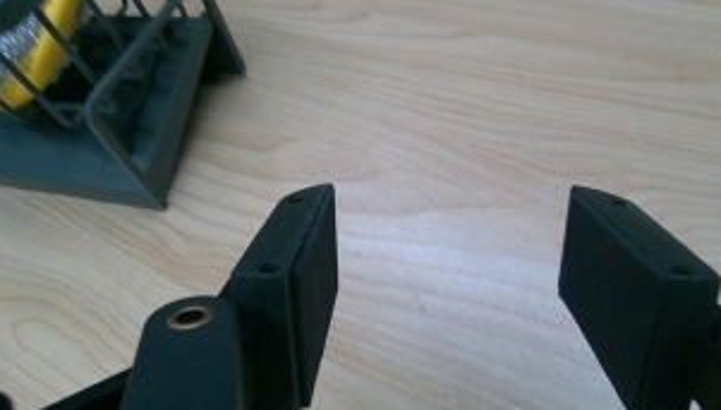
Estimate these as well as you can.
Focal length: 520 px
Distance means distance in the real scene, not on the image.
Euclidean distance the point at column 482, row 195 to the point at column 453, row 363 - 0.07 m.
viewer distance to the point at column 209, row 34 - 0.27 m.
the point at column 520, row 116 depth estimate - 0.23 m.
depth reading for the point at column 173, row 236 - 0.23 m.
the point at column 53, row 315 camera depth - 0.22 m.
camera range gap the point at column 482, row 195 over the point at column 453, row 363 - 0.03 m.
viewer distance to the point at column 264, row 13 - 0.32 m.
